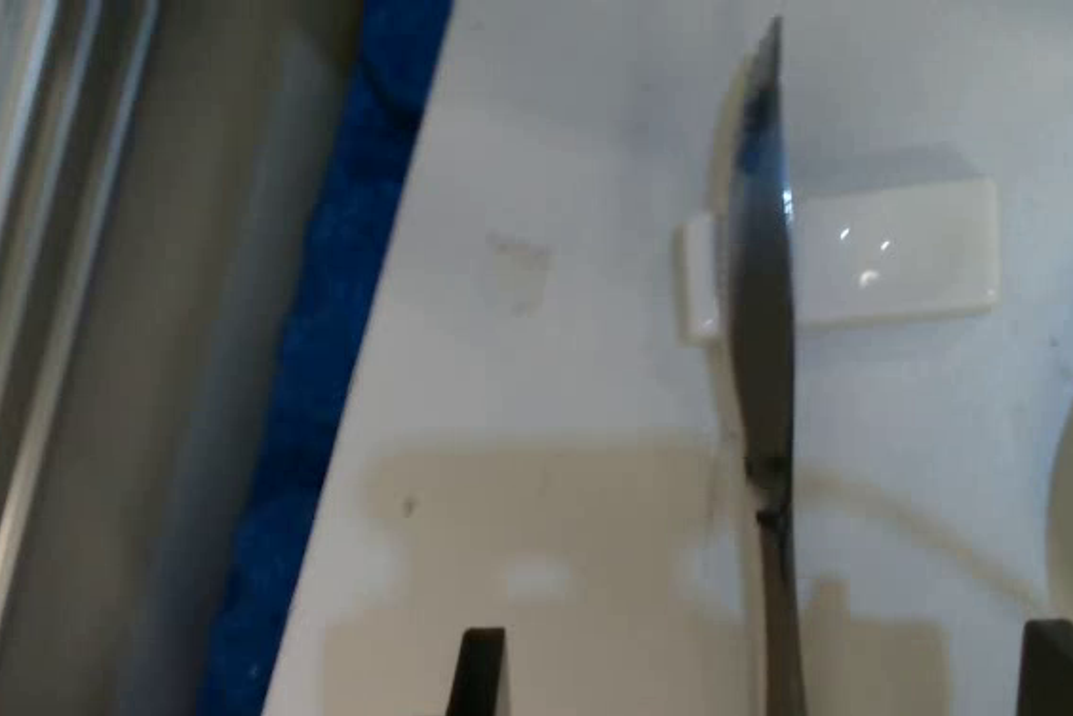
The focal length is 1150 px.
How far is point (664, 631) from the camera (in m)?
0.31
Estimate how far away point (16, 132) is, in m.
0.35
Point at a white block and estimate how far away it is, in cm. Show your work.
Position in the image: (889, 250)
Endpoints: (891, 189), (902, 319)
Apparent span = √((902 − 891)² + (319 − 189)²) = 130 px
True span ≈ 3.1 cm
Distance from the camera = focal length × true span ÷ apparent span = 1150 × 3.1 ÷ 130 = 27.4 cm
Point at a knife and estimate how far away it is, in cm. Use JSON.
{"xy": [765, 438], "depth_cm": 28.6}
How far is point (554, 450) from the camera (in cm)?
31.4
